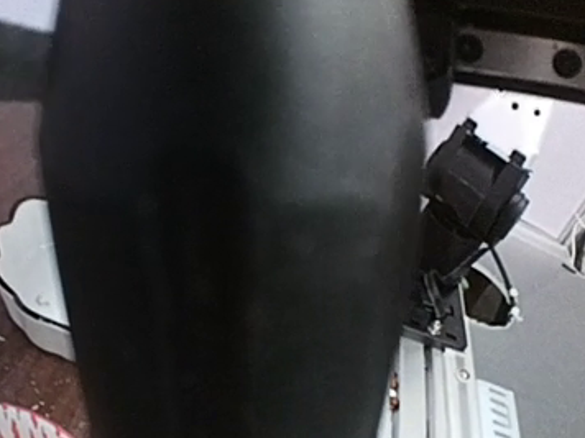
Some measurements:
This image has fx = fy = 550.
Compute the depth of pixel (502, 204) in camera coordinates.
About 41.7 centimetres from the camera.

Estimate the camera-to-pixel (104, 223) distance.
3.8 centimetres from the camera.

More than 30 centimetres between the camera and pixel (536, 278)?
yes

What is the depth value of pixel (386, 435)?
35.3 centimetres or so.

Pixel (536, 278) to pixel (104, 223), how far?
About 64.5 centimetres, straight-line.

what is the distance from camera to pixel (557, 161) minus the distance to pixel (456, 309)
18.4 centimetres more distance.

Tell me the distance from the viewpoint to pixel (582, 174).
66.6 centimetres.

